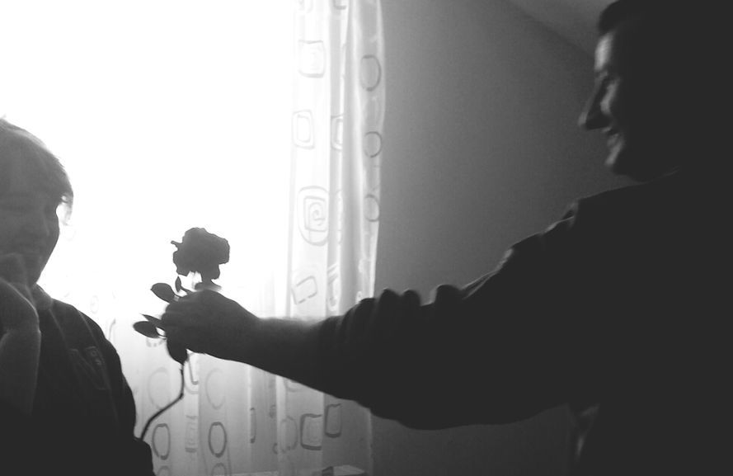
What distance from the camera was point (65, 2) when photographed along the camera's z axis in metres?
1.92

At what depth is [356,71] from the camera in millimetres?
2250

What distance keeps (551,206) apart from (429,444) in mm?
903

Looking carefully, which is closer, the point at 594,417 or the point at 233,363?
the point at 594,417

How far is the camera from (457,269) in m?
2.61

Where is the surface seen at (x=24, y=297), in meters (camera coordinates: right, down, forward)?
(-0.47, 0.08, 1.11)

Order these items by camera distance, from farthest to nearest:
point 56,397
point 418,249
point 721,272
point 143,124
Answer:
point 418,249
point 143,124
point 56,397
point 721,272

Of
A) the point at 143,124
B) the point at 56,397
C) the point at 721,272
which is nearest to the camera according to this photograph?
the point at 721,272

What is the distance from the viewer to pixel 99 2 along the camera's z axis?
6.39 feet

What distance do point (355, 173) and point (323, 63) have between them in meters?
0.30

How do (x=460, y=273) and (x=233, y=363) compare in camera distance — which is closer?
(x=233, y=363)

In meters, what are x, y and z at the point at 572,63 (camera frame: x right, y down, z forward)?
(0.69, -0.59, 2.83)

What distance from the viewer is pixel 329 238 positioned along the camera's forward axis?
2160mm

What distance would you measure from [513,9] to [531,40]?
0.38 ft

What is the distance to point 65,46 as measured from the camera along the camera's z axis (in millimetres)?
1901

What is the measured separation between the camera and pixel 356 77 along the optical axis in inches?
88.4

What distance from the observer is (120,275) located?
190cm

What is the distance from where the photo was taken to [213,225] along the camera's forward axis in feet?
6.61

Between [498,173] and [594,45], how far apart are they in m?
0.52

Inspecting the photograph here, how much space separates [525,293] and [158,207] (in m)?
1.33

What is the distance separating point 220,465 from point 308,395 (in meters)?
0.28

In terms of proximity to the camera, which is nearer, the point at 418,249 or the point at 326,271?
the point at 326,271

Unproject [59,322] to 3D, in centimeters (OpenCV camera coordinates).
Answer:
(-47, 13, 124)
